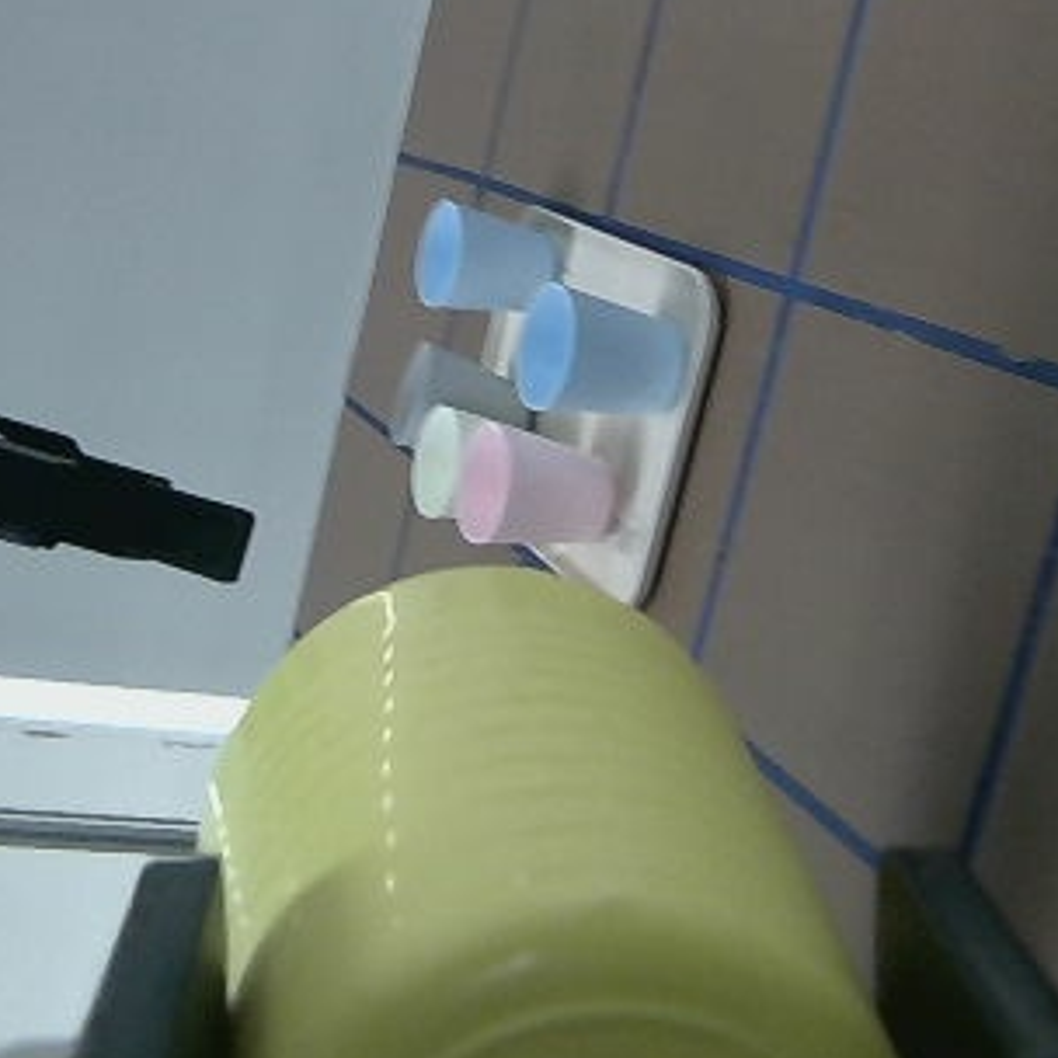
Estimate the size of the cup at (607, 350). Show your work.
Physical size ≈ 10.3 cm
Opposite edges: (519, 344), (686, 357)
Apparent size = √((686 - 519)² + (357 - 344)²) = 168 px
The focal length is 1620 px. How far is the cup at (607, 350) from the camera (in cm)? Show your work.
Depth = focal length · physical size / apparent size = 1620 · 10.3 / 168 = 99.3 cm
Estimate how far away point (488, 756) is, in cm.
15.0
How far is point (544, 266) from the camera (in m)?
1.16
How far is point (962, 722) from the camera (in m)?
0.70
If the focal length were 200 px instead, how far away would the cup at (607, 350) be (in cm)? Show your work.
Depth = focal length · physical size / apparent size = 200 · 10.3 / 168 = 12.3 cm
